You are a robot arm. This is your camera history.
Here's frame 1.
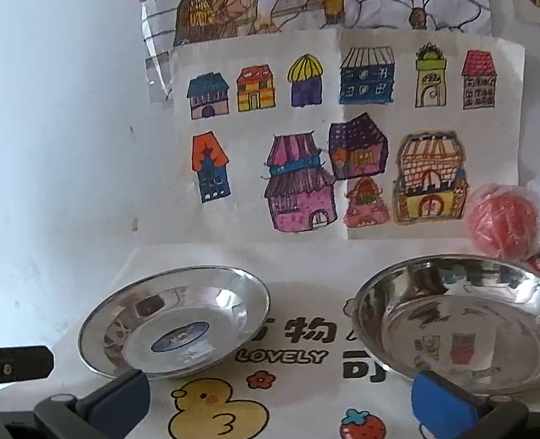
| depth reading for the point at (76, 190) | 52.6 cm |
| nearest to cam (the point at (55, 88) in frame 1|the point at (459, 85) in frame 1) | the point at (459, 85) in frame 1 |
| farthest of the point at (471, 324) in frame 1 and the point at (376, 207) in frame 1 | the point at (376, 207) in frame 1 |
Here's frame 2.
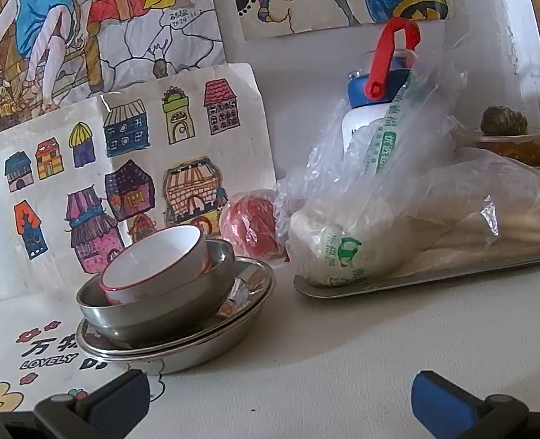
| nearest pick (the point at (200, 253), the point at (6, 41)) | the point at (200, 253) |
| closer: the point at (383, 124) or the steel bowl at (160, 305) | the steel bowl at (160, 305) |
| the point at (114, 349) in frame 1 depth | 30.6 cm |
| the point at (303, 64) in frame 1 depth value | 40.8 cm |
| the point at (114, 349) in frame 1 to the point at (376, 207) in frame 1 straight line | 30.5 cm |
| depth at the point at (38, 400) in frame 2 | 26.3 cm |
